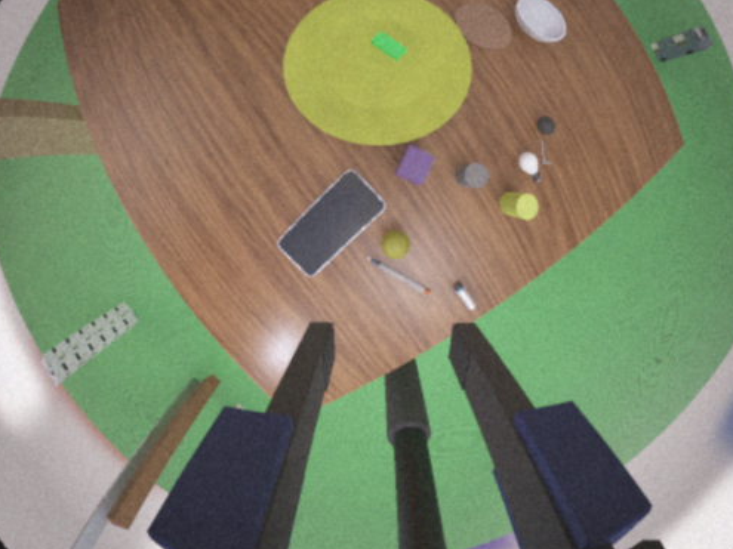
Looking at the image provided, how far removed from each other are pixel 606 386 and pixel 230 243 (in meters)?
2.625

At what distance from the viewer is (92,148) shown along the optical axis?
30.63 inches

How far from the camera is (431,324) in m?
0.445

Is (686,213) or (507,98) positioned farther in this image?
(686,213)

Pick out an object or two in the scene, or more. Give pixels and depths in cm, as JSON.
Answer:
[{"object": "phone", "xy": [330, 222], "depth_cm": 39.1}, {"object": "cylinder", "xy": [471, 175], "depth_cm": 32.8}, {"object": "block", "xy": [415, 164], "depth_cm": 32.6}, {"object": "bulb", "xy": [529, 164], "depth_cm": 33.8}, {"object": "pen", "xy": [402, 275], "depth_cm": 41.1}, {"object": "ball", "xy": [396, 244], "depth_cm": 36.7}]

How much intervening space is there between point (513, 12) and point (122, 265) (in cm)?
217.3

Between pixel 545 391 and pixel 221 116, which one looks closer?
pixel 221 116

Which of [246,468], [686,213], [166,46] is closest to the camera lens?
[246,468]

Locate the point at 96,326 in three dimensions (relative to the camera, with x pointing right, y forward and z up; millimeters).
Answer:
(-1631, 1159, -319)

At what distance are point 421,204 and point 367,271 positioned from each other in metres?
0.124

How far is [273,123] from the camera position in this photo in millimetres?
356

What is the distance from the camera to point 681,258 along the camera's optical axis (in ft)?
4.094

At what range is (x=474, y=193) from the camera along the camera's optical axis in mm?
380

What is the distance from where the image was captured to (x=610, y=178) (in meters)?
0.355

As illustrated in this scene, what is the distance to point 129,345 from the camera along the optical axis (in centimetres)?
157.7

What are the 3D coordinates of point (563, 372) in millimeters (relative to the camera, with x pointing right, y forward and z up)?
(1327, 1530, -667)

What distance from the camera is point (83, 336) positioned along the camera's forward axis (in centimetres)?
103.8

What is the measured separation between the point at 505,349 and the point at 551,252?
4.171 ft
